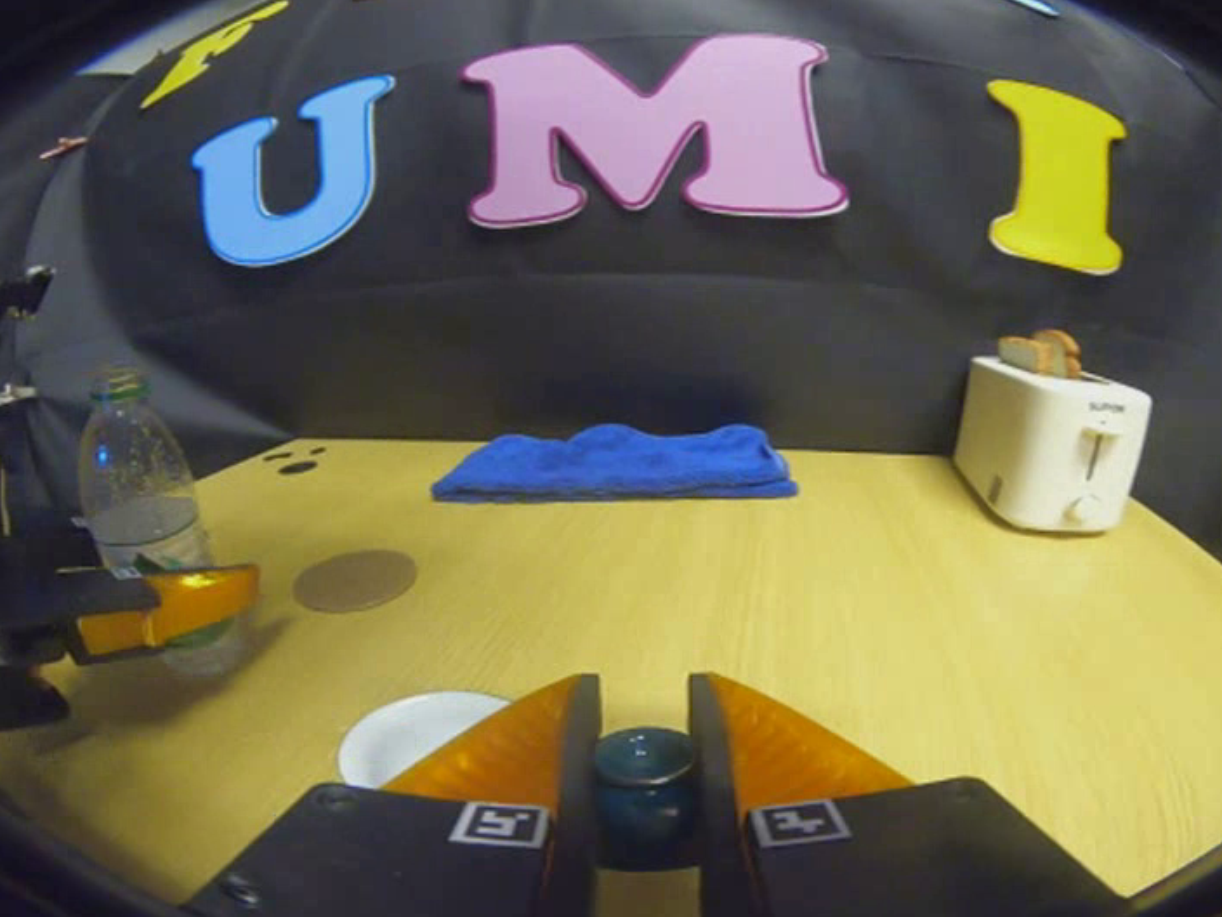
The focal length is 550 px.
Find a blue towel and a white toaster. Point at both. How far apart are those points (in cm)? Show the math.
Blue towel: at (617, 462), depth ≈ 57.5 cm
White toaster: at (1049, 445), depth ≈ 38.0 cm
Offset across the image ≈ 37.4 cm
Depth offset = 57.5 - 38.0 = 19.5 cm
Distance = √(offset across the image² + depth offset²) = √(37.4² + 19.5²) = 42.2 cm
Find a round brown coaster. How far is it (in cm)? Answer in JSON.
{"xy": [354, 579], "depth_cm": 39.1}
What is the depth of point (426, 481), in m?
0.577
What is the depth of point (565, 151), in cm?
47.4
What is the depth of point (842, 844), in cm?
5.9
